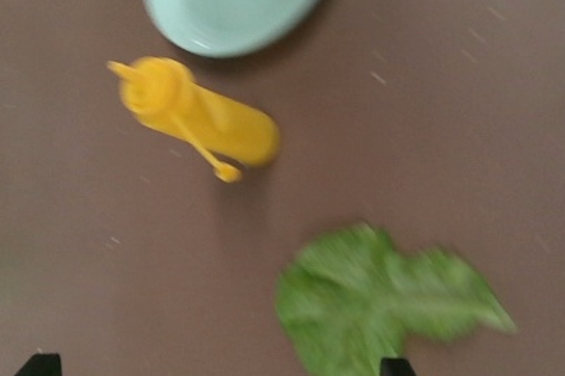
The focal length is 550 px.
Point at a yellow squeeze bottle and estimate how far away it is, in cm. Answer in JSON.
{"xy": [163, 93], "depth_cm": 32.8}
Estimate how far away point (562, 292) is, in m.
0.342
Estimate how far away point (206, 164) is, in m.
0.489
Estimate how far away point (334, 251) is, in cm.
39.9
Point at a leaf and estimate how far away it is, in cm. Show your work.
Pixel: (352, 296)
Opposite edges: (291, 336), (466, 263)
Size in pixels = √((466 − 291)² + (336 − 263)²) = 190 px
True size ≈ 14.2 cm
Distance = focal length × true size / size in pixels = 550 × 14.2 / 190 = 41.1 cm
